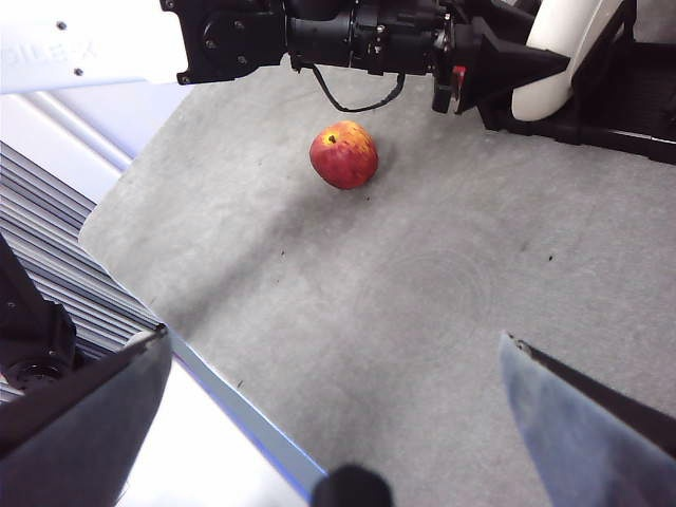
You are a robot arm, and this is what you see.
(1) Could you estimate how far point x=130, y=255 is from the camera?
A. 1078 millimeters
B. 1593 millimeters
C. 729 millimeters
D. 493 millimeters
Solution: C
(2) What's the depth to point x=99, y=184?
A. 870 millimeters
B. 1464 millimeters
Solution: B
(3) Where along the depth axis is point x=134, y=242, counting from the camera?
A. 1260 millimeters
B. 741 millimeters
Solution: B
